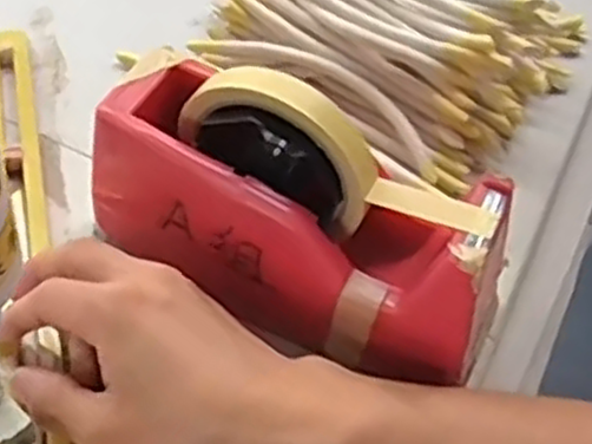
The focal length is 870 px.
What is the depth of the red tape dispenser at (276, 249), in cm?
41.4
